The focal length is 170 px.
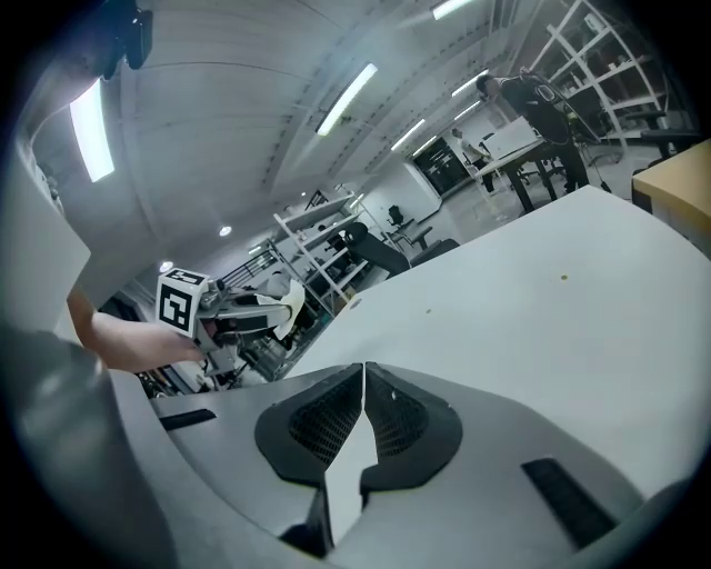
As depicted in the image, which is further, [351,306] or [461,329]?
[351,306]

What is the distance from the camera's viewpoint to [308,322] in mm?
3417

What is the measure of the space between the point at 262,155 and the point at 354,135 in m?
2.086

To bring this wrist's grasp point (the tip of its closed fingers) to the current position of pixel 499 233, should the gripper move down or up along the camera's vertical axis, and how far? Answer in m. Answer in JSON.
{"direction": "up", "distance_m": 0.157}

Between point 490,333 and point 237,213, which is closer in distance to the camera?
point 490,333

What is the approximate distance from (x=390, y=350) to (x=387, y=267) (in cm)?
101.6

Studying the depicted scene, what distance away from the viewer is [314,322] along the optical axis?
11.151 feet

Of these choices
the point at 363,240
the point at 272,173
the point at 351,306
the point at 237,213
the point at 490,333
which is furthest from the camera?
the point at 237,213

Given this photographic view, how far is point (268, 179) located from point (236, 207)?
78.5 cm

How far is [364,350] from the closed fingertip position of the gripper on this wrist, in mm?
218

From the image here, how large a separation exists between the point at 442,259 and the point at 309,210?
8.239 feet

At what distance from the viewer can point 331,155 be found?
10.279 feet

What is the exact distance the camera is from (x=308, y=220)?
8.843ft

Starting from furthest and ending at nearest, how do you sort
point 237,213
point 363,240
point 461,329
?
point 237,213 > point 363,240 > point 461,329

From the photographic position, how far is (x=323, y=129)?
1770 millimetres

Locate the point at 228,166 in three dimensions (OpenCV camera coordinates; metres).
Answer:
(-1.825, -1.583, 1.630)

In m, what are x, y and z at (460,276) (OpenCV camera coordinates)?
(0.179, -0.013, 0.286)

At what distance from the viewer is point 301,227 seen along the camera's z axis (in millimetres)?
2727

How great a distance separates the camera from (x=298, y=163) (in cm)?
267.7

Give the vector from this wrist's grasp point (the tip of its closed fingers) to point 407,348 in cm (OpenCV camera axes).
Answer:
(7.2, 4.4, 13.0)

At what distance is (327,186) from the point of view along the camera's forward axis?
369.3 cm

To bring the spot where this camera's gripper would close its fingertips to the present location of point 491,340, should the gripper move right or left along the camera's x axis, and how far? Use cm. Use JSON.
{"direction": "right", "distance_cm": 14.3}

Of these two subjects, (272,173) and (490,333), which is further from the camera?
(272,173)

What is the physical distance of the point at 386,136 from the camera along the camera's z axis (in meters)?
3.569

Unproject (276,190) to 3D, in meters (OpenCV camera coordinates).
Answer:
(-1.774, -1.883, 2.940)

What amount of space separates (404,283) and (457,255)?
0.153m

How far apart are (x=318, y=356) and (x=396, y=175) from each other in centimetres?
541.9
